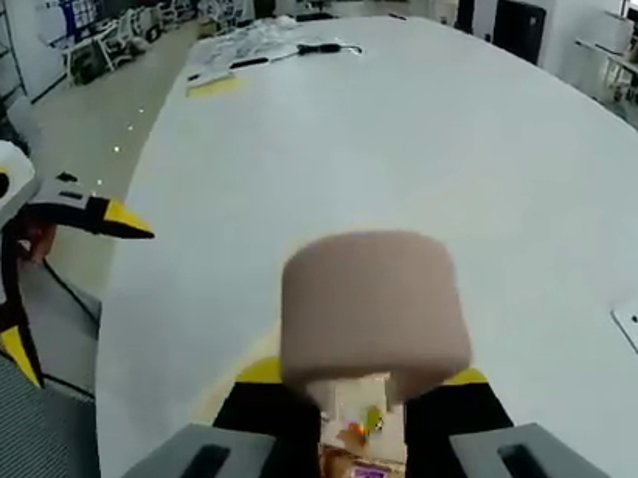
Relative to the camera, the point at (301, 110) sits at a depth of 63 cm.
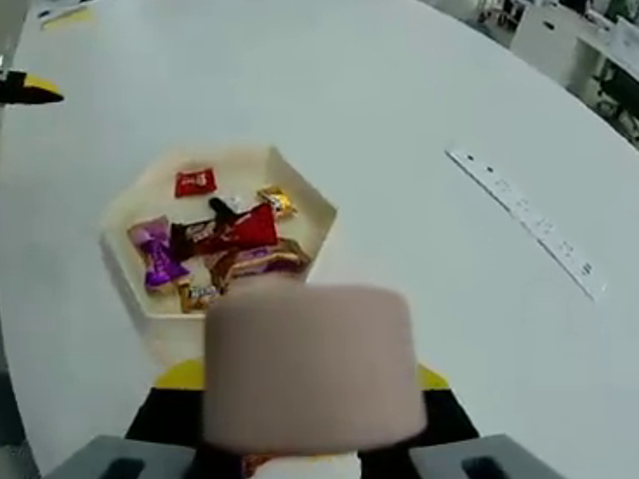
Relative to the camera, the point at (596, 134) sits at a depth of 64 cm.
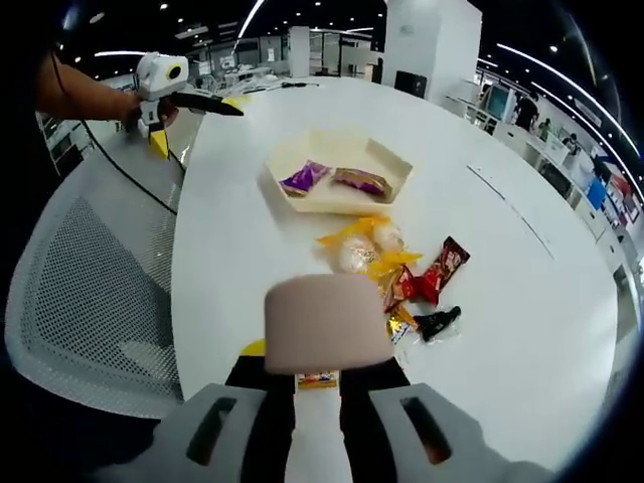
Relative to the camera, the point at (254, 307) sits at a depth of 18 cm.
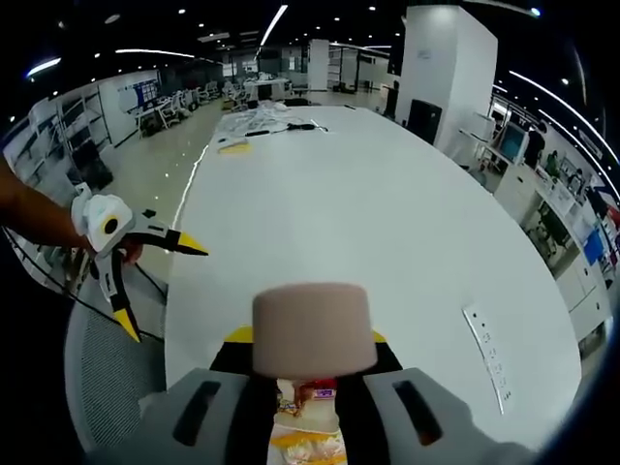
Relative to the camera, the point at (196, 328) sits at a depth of 29 cm.
